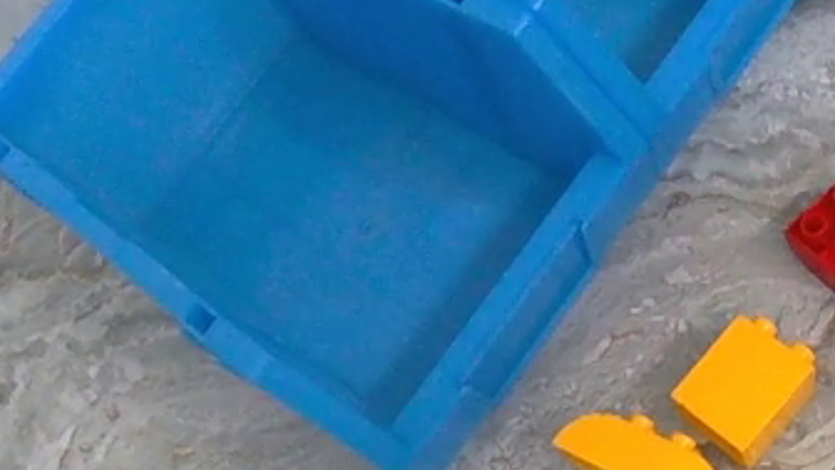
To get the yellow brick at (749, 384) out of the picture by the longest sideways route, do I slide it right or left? left
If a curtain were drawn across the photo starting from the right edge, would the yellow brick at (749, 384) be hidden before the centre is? yes
